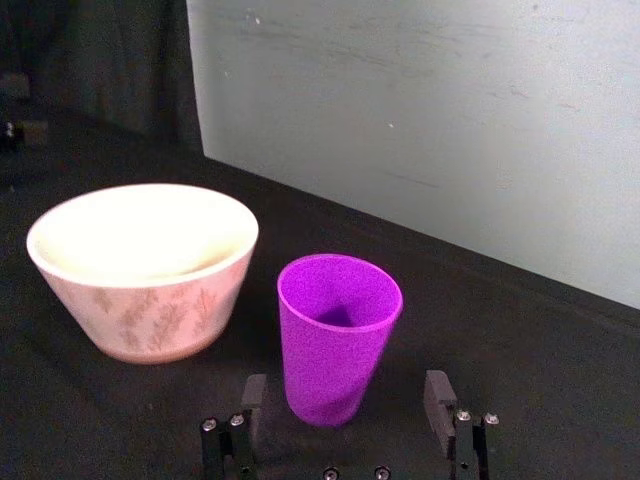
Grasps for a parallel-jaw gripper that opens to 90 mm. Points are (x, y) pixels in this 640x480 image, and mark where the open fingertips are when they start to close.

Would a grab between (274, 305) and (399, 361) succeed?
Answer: Yes

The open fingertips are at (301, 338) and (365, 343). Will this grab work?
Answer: No

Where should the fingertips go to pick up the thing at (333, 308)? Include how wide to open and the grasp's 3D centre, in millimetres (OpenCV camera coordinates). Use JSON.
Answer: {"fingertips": [[256, 317], [412, 342]], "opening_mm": 85, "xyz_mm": [8, 49, 214]}

